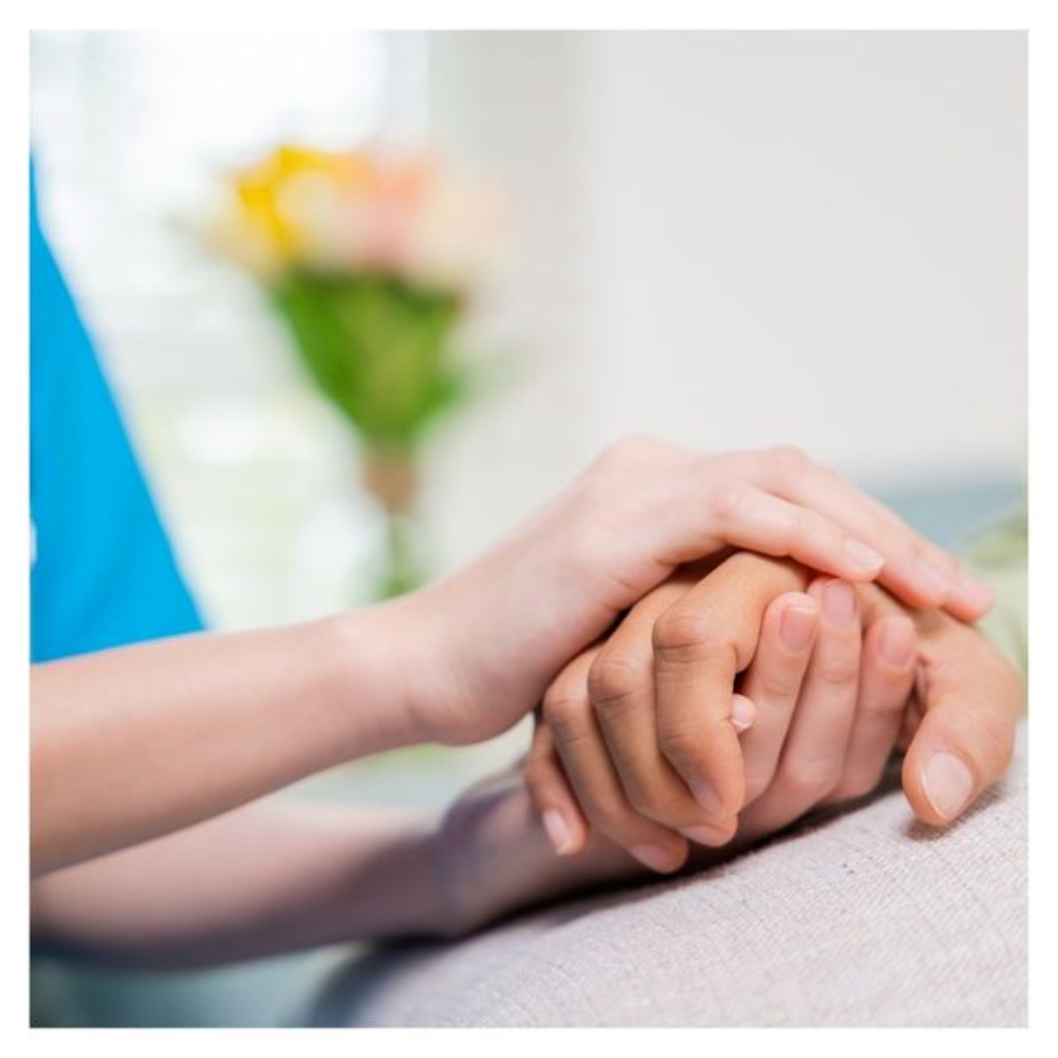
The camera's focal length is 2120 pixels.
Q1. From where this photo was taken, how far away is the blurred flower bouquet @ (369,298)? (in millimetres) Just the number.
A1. 1967

